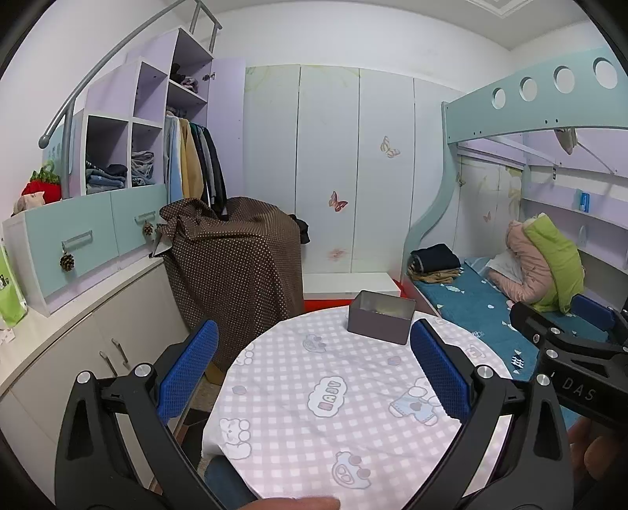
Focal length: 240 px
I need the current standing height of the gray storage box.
3 inches.

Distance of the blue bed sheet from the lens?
44 inches.

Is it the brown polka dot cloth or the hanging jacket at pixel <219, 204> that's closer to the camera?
The brown polka dot cloth.

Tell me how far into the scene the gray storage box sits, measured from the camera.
19 inches.

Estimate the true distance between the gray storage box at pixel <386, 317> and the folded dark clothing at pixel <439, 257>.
45 inches.

